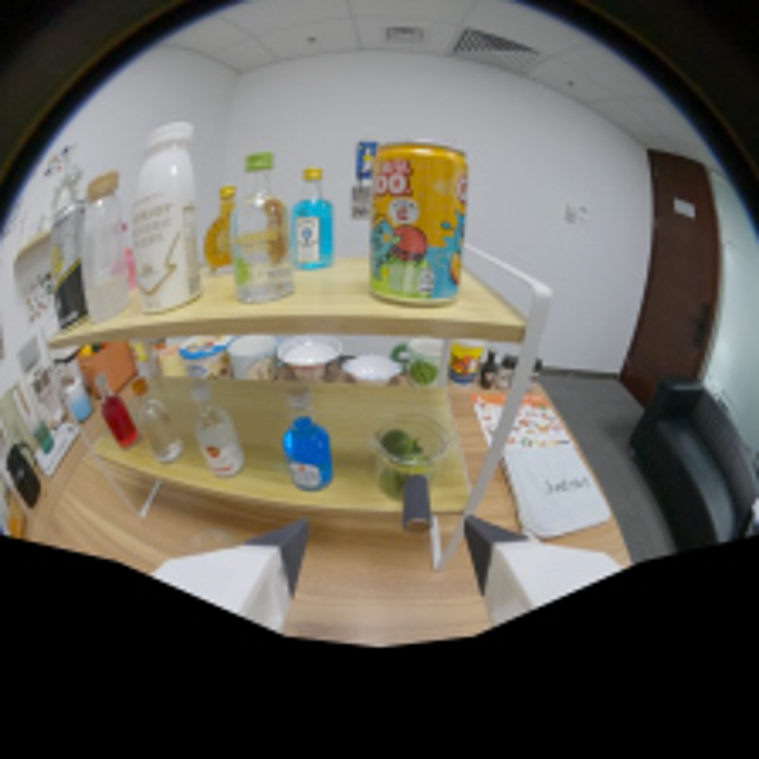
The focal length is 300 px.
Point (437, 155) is 0.414 metres above the tabletop.
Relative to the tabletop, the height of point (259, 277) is 0.345 metres.
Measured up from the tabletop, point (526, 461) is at 0.020 metres.
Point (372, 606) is 0.000 metres above the tabletop.
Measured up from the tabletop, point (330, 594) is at 0.000 metres.
